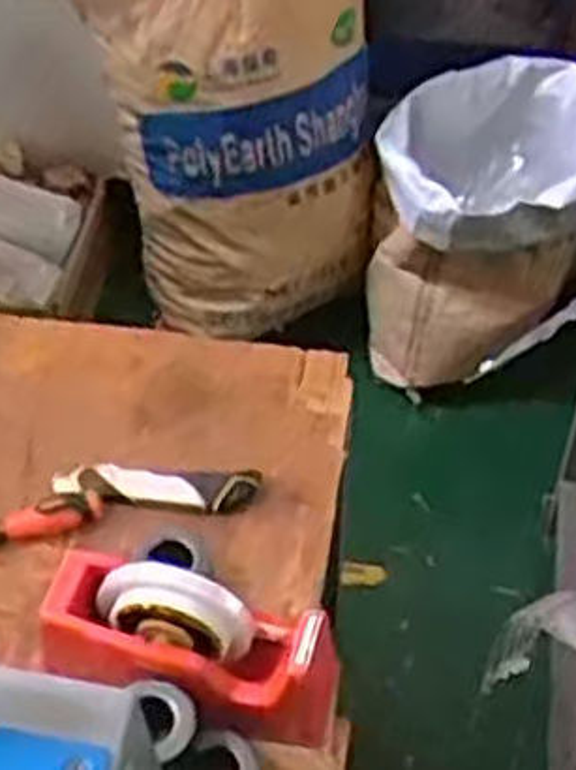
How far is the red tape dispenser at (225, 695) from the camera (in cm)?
85.1
